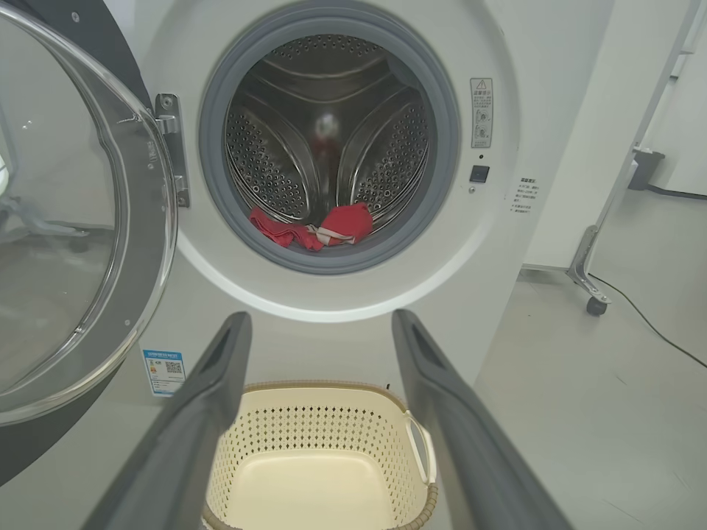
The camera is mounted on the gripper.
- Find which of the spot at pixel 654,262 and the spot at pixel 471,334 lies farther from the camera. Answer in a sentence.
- That's the spot at pixel 654,262.
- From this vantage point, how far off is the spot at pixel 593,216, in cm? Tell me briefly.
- 113.0 centimetres, roughly.
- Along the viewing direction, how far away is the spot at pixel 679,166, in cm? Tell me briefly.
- Depth: 251.4 centimetres.
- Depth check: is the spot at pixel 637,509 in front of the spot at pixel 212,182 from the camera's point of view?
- No
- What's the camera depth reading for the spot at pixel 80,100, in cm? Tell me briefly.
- About 25.4 centimetres from the camera.
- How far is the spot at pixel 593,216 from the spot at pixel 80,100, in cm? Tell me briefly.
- About 126.8 centimetres, straight-line.
